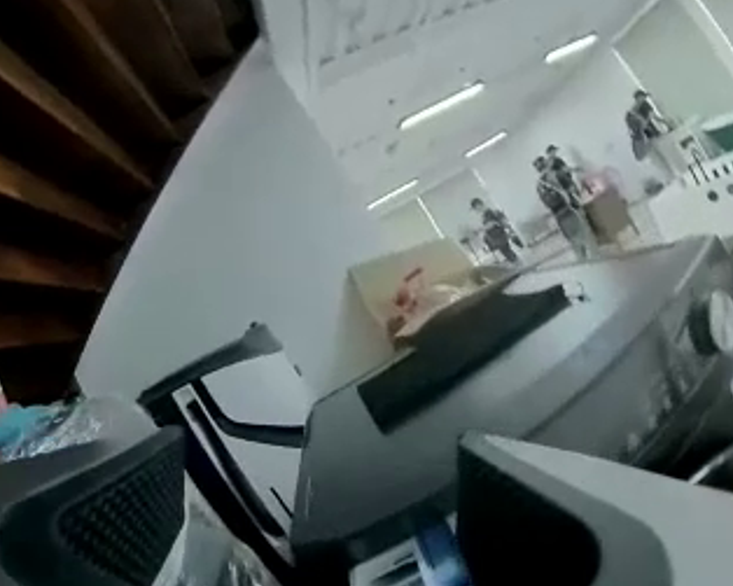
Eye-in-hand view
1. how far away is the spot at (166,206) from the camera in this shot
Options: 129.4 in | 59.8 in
59.8 in
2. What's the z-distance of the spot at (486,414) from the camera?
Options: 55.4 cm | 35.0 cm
35.0 cm
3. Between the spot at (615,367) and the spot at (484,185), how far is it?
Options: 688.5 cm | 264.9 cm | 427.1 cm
688.5 cm
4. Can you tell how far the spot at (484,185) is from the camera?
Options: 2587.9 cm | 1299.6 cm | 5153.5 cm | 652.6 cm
652.6 cm
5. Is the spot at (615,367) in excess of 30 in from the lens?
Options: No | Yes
No
